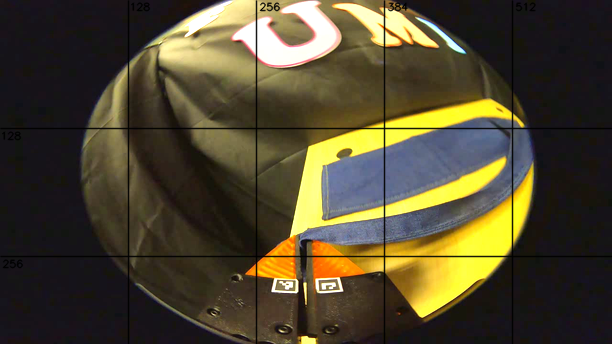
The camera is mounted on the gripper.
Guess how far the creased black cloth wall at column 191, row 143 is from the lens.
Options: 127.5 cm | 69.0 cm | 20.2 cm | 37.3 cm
37.3 cm
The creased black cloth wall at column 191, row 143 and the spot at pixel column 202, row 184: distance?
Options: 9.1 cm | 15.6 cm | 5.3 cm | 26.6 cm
15.6 cm
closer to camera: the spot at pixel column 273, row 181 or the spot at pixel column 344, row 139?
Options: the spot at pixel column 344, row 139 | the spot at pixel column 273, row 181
the spot at pixel column 344, row 139
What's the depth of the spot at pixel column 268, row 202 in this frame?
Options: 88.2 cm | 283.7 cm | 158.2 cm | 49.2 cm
49.2 cm
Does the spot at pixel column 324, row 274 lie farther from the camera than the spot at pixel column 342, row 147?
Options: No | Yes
No
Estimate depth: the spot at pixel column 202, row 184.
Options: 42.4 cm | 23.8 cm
42.4 cm
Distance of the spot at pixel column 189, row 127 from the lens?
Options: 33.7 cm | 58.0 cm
33.7 cm
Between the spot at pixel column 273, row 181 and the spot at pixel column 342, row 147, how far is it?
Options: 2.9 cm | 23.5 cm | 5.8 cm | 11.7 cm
23.5 cm
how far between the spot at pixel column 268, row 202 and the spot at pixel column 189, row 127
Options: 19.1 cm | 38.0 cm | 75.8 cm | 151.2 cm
38.0 cm
